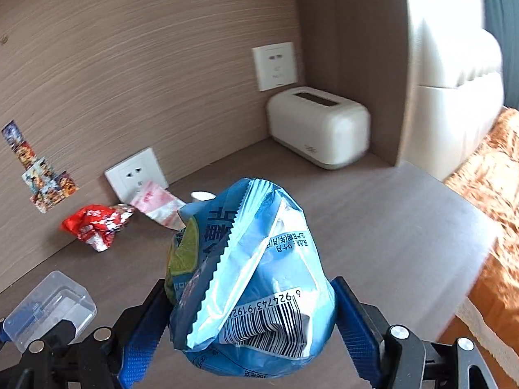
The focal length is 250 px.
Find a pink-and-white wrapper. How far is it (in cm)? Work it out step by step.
Position in the image: (159, 207)
Opposite edges: (152, 220), (170, 193)
Size in pixels = sqrt((170 - 152)^2 + (220 - 193)^2) = 32 px
Actual size ≈ 5.0 cm
Depth = focal length * actual size / size in pixels = 250 * 5.0 / 32 = 39.1 cm
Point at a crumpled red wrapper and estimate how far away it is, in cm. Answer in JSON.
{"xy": [98, 225], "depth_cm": 31.7}
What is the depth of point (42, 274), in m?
0.330
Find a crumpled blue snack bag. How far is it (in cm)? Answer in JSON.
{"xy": [252, 287], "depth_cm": 8.4}
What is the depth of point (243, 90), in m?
0.397
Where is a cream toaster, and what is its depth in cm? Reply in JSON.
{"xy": [319, 127], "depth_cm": 34.0}
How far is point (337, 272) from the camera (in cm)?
25.9
